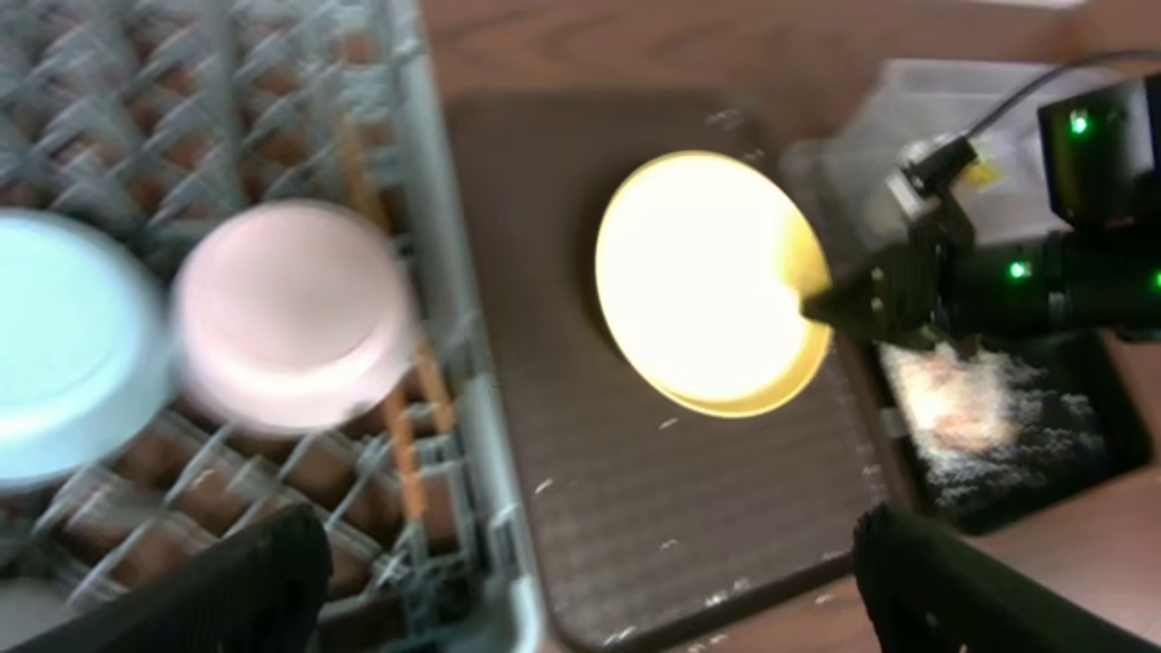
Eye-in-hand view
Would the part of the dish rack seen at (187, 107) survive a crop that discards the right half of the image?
yes
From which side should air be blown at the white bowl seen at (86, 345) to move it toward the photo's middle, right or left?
left
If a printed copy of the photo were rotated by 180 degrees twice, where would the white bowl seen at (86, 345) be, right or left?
left
